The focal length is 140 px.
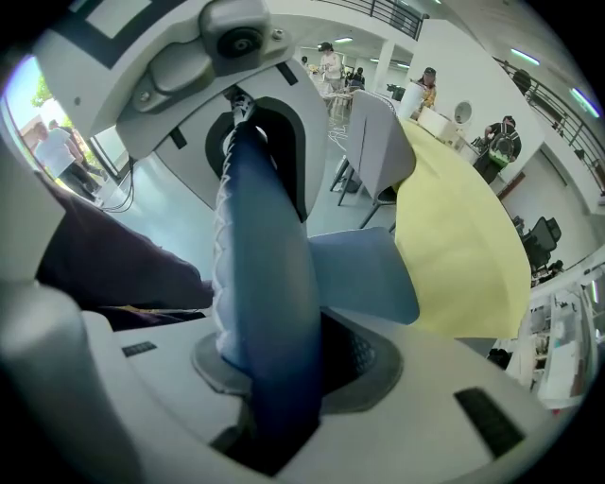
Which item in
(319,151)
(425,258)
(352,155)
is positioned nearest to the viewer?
(319,151)

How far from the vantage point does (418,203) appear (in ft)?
1.43

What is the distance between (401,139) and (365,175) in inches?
10.79

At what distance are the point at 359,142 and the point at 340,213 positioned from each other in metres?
0.66

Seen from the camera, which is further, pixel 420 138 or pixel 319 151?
pixel 420 138

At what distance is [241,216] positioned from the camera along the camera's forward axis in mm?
103

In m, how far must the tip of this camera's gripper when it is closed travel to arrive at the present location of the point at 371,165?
0.67

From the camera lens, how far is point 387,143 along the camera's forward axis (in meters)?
0.42

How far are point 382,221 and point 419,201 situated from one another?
0.83m

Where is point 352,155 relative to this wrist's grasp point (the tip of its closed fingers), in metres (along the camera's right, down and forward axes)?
(0.300, -0.520, 0.630)

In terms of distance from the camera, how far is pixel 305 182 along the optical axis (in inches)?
4.41

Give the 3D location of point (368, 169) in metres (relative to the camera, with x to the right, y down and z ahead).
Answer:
(0.318, -0.317, 0.608)

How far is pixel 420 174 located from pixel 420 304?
46.7 centimetres

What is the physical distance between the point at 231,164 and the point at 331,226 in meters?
1.07

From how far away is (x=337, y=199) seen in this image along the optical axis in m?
1.28

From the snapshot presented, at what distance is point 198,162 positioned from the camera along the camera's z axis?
0.277 ft

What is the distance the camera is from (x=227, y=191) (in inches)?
4.13

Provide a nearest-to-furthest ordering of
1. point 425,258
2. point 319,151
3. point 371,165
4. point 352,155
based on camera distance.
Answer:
point 319,151, point 425,258, point 371,165, point 352,155

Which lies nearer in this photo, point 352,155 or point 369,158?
point 369,158

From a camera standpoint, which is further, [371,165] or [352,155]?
[352,155]

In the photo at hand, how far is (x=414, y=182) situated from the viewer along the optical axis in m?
0.44

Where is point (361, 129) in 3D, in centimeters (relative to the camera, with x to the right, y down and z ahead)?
(28.1, -50.2, 54.6)

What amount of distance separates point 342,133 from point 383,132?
2.13 meters

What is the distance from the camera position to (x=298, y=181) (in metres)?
0.11

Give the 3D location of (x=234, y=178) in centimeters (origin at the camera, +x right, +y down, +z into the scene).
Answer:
(-5.5, -4.8, 10.7)
